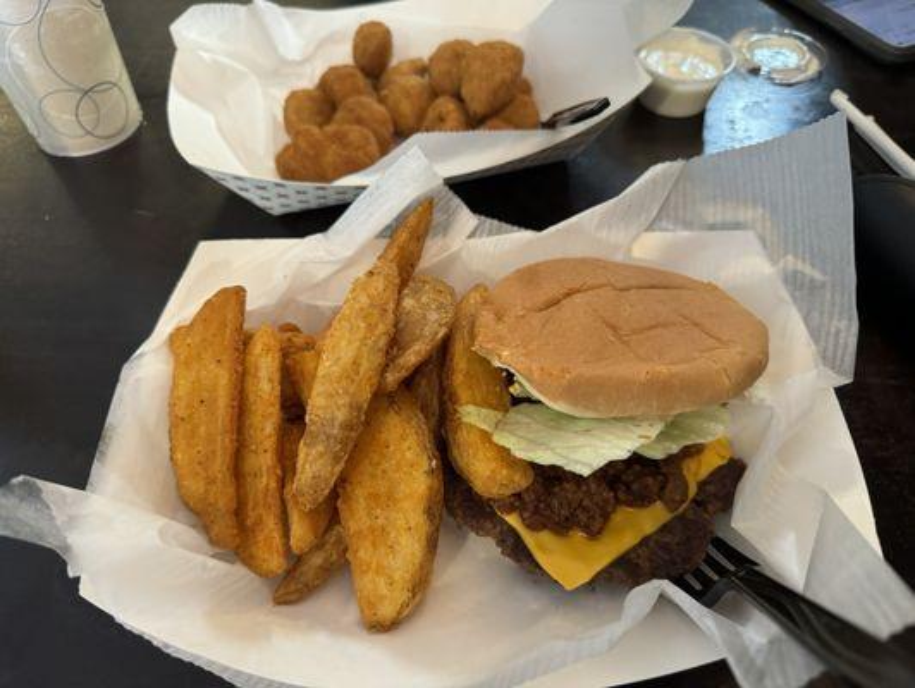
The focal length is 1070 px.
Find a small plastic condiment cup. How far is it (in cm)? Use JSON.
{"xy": [678, 86], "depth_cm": 62.4}
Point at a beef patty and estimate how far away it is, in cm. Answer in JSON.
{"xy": [642, 556], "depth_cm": 39.4}
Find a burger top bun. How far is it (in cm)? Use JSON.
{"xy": [620, 337], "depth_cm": 39.4}
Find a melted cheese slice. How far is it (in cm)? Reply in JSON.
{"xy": [616, 532], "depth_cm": 39.8}
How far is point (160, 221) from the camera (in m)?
0.586
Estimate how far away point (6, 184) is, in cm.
61.9
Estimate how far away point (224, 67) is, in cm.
62.4
